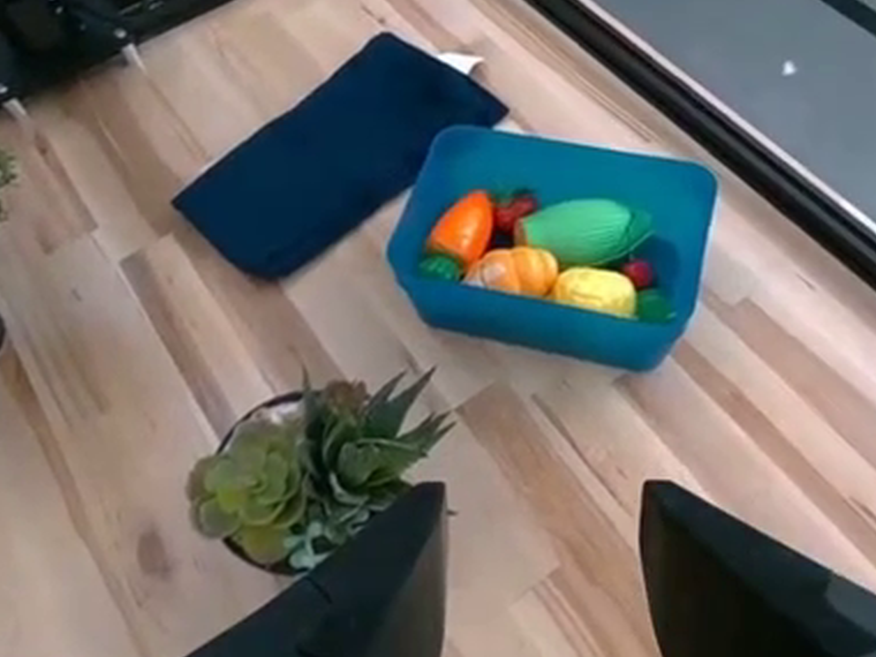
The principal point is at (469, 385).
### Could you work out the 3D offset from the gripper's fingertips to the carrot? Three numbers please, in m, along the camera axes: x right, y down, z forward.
(-0.024, -0.125, 0.391)

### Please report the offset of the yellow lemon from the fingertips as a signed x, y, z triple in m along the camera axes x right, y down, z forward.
(0.060, -0.073, 0.344)

